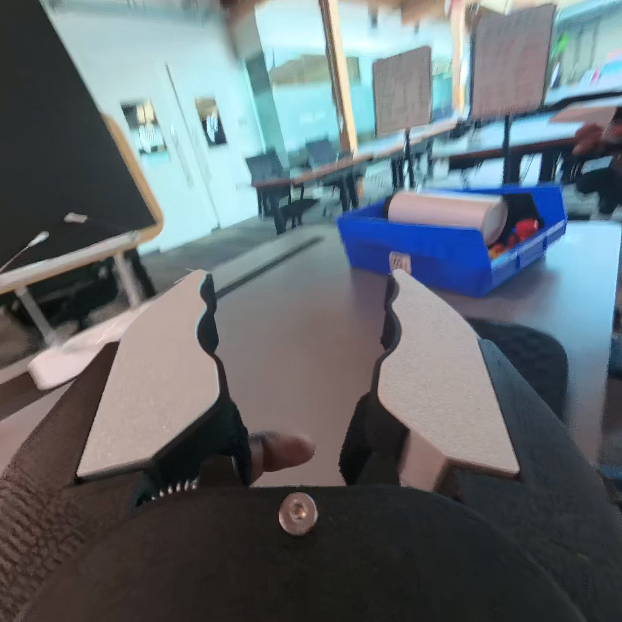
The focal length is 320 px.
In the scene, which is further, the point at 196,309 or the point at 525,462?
the point at 196,309

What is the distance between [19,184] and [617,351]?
0.81 meters

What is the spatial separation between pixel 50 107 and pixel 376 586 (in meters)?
0.69

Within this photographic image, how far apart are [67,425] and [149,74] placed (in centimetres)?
563.4

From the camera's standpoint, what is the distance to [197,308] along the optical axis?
0.10m

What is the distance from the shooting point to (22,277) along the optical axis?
16.93 inches

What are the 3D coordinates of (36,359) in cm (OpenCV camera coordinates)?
(-47.9, 8.2, 54.3)

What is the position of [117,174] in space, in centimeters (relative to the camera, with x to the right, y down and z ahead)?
(-33.3, -23.6, 52.2)

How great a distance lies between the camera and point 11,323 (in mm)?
3033

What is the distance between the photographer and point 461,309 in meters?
0.43

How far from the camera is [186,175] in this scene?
15.617 ft

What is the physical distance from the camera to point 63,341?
57.5 centimetres

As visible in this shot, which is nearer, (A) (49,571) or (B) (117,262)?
(A) (49,571)

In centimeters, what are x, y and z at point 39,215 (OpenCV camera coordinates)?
(-40.4, -14.4, 45.2)

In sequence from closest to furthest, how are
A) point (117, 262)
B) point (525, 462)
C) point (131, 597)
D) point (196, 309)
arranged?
point (131, 597), point (525, 462), point (196, 309), point (117, 262)

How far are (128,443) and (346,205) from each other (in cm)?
365.3

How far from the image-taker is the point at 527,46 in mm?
1103

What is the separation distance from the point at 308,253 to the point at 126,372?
28.10 inches

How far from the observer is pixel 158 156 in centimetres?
440.8

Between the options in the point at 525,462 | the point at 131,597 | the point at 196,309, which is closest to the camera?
the point at 131,597

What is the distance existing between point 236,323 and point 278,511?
48.3 centimetres

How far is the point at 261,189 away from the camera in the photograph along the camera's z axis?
2.70 metres
